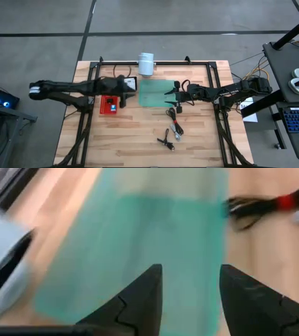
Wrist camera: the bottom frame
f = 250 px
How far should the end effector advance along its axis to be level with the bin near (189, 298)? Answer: 16.8 centimetres along the approach axis.
